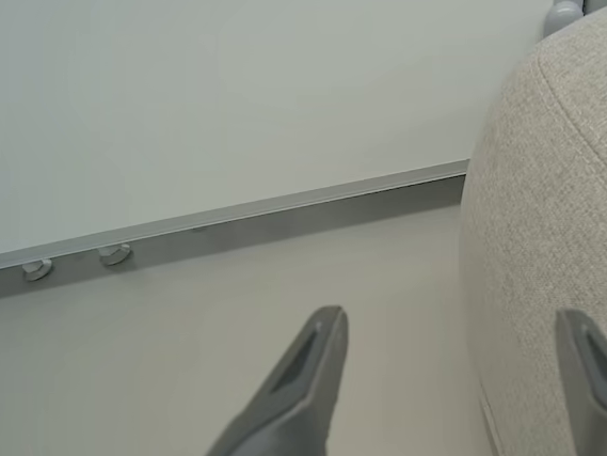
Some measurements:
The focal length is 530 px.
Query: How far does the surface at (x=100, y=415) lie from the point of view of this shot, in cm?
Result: 57.2 centimeters
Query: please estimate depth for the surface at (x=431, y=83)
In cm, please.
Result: 54.3 centimeters
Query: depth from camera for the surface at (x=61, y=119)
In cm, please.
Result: 57.5 centimeters
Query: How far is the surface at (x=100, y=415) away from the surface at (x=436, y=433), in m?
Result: 0.344 meters
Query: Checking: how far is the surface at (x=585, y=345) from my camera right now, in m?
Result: 0.083 meters
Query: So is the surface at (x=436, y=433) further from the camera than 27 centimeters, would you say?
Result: Yes
